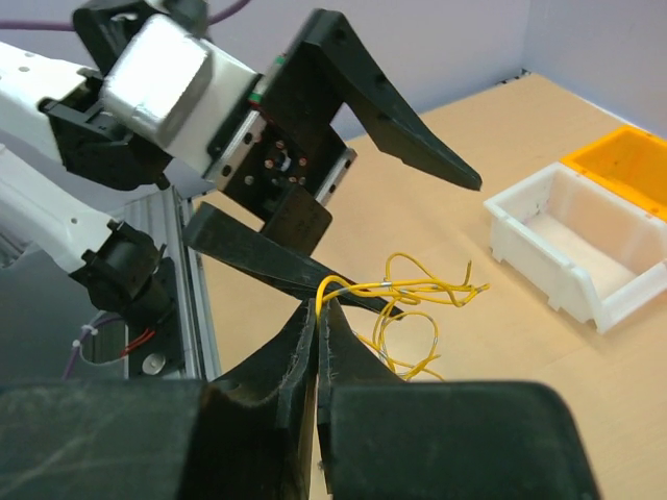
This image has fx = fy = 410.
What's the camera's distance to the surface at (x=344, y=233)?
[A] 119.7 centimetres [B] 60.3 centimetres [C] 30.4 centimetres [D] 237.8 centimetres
B
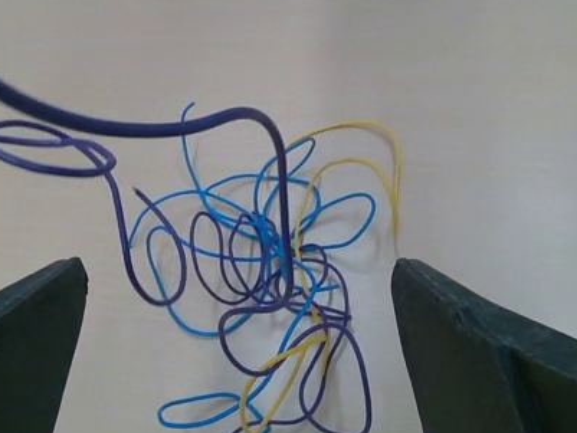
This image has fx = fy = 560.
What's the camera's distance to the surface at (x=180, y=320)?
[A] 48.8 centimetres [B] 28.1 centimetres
B
